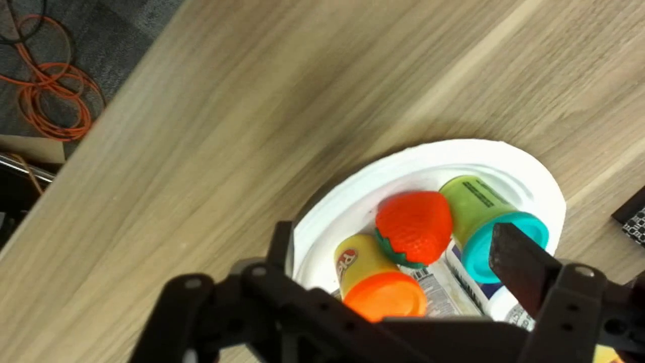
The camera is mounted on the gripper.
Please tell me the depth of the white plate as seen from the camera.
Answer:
213 millimetres
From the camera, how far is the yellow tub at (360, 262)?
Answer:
226 millimetres
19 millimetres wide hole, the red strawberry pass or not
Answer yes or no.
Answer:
no
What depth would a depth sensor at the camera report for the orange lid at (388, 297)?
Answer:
213 millimetres
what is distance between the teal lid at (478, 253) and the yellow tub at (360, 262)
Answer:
69 millimetres
